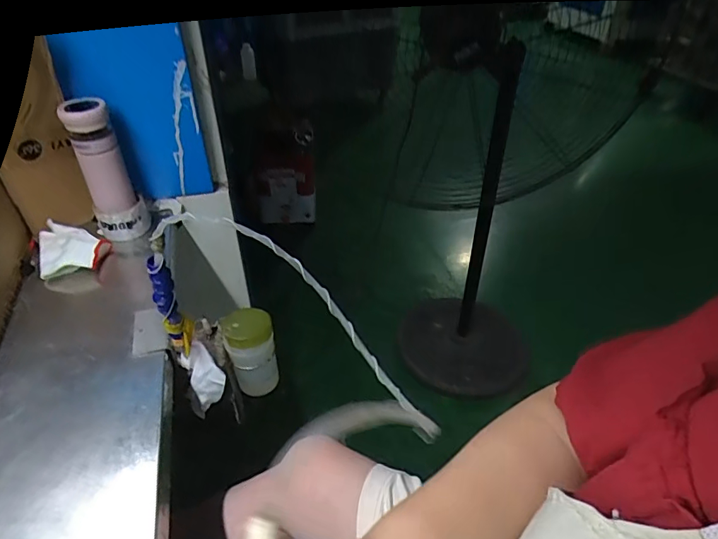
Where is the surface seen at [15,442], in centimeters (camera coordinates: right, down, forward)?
(-39.3, 19.7, 55.4)

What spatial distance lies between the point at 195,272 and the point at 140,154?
11.10 inches

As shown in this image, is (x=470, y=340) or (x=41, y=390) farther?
(x=470, y=340)

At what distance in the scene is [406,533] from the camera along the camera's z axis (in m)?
0.249

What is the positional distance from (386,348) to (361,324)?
115mm

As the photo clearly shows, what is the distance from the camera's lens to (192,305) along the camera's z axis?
1.119 metres

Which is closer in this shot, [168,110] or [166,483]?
[166,483]

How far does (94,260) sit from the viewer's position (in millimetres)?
794

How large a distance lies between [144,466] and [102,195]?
0.493 m

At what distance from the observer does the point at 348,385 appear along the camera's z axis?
58.31 inches

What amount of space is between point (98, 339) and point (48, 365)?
0.215 ft

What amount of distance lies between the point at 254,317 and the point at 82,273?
306 millimetres

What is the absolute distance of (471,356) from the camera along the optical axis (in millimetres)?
1623

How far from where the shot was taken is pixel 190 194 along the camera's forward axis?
960 mm

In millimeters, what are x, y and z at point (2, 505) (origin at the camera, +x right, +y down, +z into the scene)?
(-366, 242, 498)

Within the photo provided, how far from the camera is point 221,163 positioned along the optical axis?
986mm

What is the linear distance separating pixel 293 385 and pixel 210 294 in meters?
0.475

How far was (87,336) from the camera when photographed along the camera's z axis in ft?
2.237

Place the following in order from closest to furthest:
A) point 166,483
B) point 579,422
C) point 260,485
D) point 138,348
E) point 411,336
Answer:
point 579,422 < point 166,483 < point 260,485 < point 138,348 < point 411,336

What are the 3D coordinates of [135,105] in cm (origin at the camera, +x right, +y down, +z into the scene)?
(-39.2, -28.8, 84.8)

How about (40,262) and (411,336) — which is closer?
(40,262)

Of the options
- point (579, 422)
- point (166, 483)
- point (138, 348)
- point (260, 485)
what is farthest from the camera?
point (138, 348)

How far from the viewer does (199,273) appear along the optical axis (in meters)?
1.082
